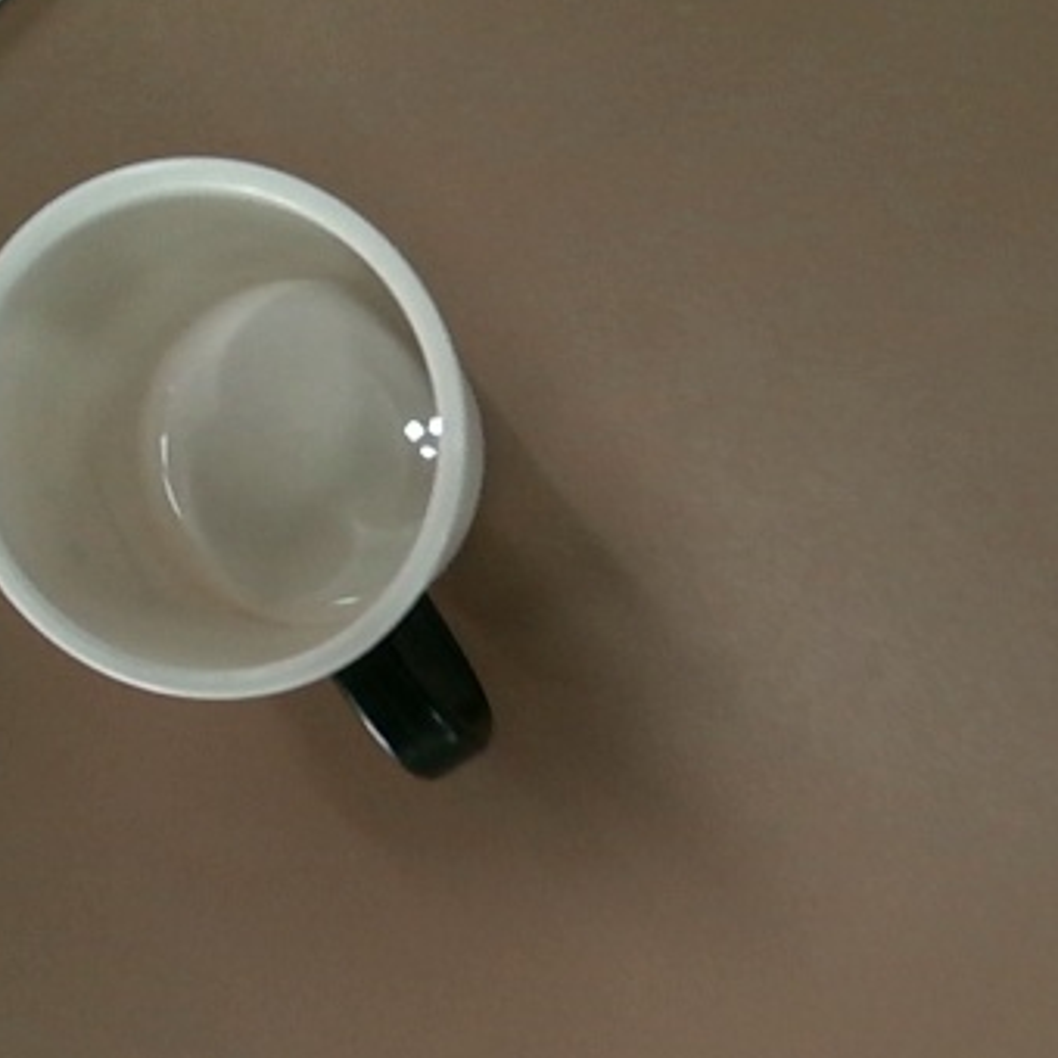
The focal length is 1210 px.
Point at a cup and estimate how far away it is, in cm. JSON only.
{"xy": [216, 440], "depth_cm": 30.5}
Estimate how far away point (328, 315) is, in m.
0.297
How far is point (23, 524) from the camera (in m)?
0.245
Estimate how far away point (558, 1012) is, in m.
0.321
